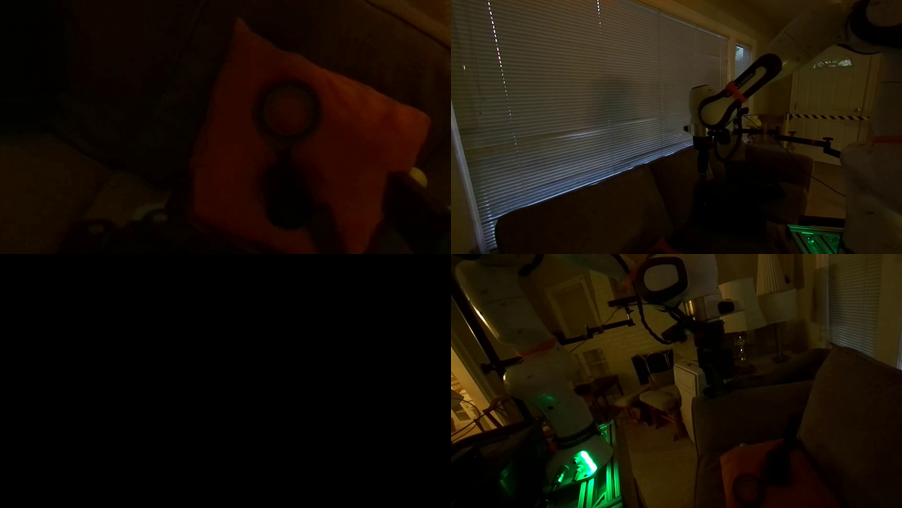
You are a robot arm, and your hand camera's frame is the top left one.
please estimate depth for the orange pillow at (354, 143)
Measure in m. roughly 0.618 metres
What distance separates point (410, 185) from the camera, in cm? roughly 13.9 centimetres
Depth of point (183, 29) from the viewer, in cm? roughly 71.6 centimetres
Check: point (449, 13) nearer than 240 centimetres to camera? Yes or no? yes
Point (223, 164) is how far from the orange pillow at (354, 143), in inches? roughly 9.2 inches
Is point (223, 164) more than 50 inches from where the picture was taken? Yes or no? no
